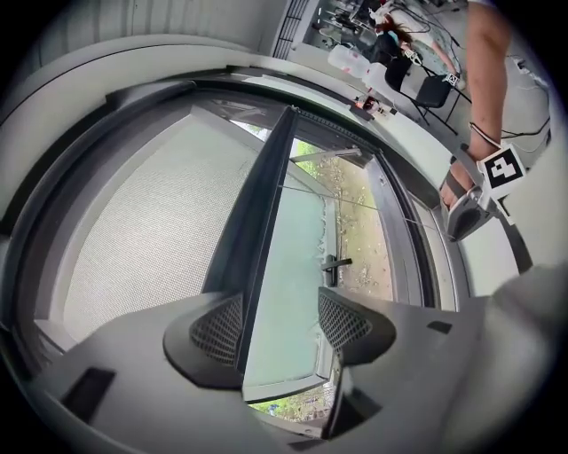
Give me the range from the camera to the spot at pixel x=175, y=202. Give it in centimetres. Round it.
Maybe 27cm.
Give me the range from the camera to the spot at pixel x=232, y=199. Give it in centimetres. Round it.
Maybe 37cm.
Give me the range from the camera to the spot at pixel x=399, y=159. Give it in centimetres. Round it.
Maybe 44cm.
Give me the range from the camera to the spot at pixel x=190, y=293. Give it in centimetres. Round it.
Maybe 23cm.
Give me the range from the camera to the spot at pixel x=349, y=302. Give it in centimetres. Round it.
Maybe 8cm.
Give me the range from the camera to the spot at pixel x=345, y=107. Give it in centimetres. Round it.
Maybe 138cm.
